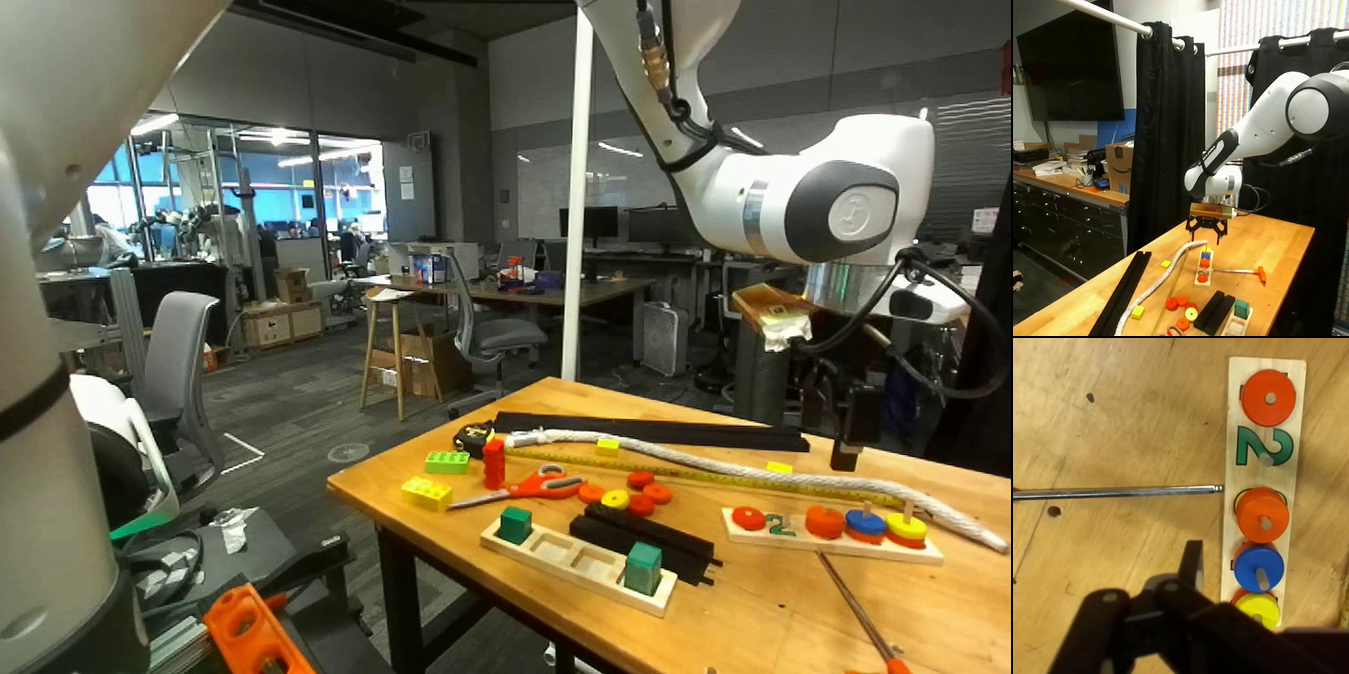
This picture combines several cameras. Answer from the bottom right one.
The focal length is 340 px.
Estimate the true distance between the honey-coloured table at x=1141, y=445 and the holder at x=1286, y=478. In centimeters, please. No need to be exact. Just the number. 11
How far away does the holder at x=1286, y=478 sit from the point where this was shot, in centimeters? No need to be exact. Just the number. 25
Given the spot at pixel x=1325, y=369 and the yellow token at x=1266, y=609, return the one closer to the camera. spot at pixel x=1325, y=369
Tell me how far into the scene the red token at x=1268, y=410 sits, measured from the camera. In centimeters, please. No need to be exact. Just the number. 22
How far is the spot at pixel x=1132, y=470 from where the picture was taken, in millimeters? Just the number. 262
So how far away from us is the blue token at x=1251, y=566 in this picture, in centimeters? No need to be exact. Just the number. 25
